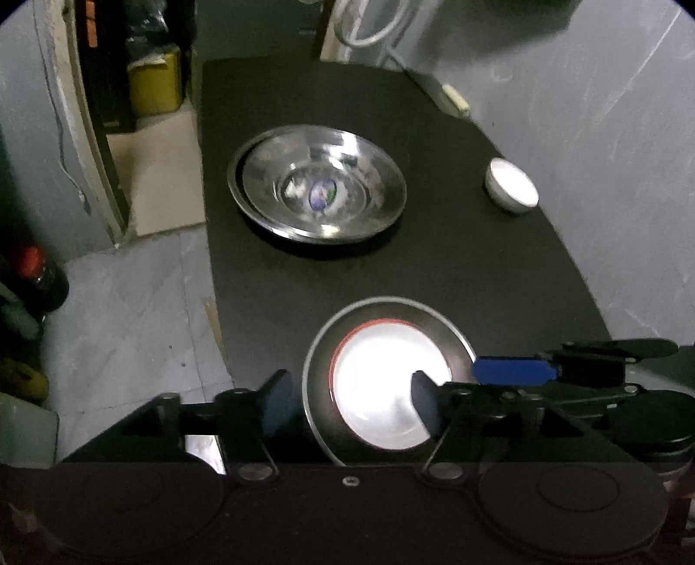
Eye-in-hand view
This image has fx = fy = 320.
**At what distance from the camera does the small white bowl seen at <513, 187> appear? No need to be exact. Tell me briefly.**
Approximately 15 inches.

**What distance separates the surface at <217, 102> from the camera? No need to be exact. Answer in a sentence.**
The camera is 14 inches from the surface at <217, 102>.

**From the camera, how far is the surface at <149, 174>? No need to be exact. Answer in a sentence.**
That's 45 inches.

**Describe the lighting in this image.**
Dim indoor lighting

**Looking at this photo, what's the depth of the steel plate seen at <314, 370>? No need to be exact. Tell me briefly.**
Around 7 inches.

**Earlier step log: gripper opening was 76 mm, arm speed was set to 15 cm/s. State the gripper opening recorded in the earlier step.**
76 mm

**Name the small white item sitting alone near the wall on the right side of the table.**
A small white bowl

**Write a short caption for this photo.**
A robot gripper hovers over dishes on a dark table beside a grey wall.

